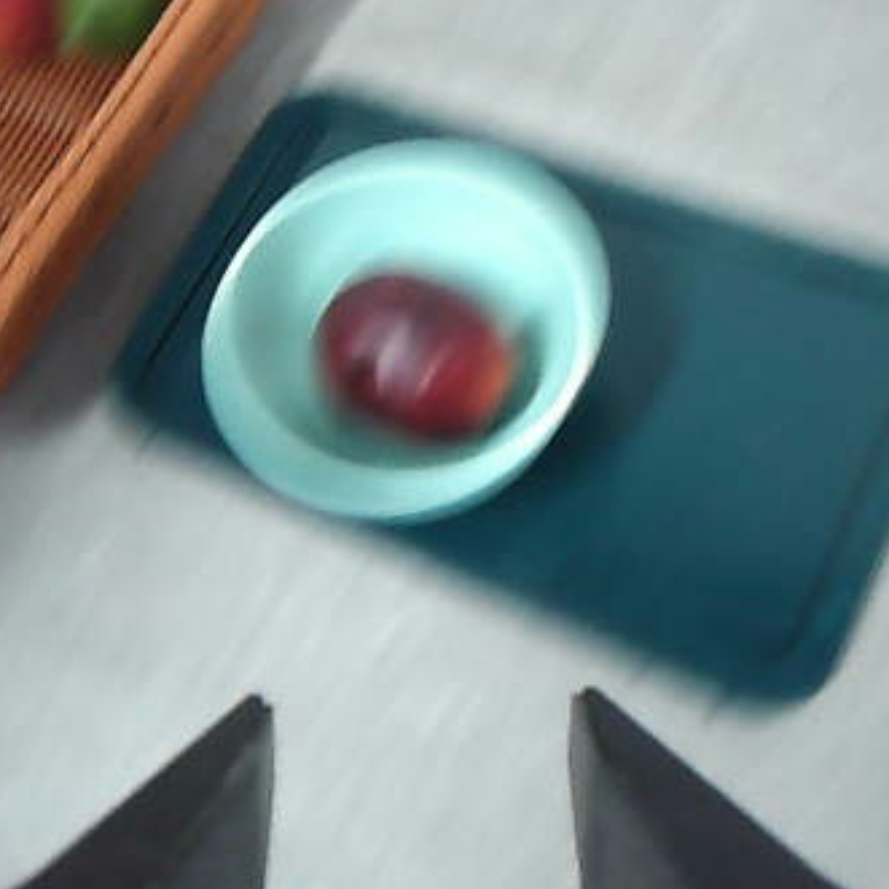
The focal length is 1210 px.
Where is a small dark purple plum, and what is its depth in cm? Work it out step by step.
Pixel: (414, 353)
Edge pixels: (323, 320), (507, 396)
Apparent size = √((507 − 323)² + (396 − 320)²) = 199 px
Physical size ≈ 6.3 cm
Distance = focal length × physical size / apparent size = 1210 × 6.3 / 199 = 38.3 cm
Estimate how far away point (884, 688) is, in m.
0.36
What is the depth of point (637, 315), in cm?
41.7
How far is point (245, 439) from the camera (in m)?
0.37
